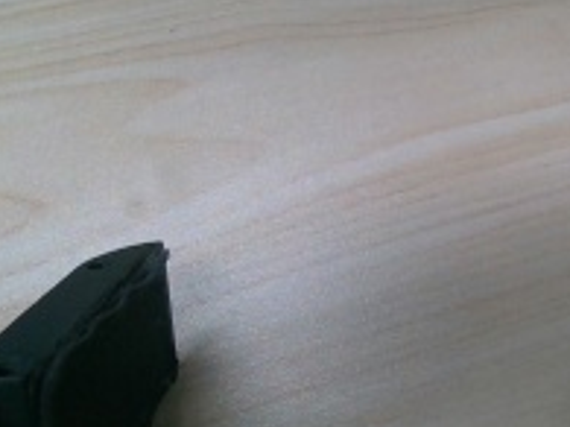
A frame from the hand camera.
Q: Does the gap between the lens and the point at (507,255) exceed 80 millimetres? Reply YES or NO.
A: YES
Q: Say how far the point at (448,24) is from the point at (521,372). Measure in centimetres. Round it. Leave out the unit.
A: 8
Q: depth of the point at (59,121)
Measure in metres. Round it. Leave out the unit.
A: 0.14
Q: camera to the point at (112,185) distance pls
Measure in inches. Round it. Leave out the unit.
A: 5
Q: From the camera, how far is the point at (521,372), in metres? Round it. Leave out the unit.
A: 0.10
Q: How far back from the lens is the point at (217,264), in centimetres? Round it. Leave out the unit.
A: 12
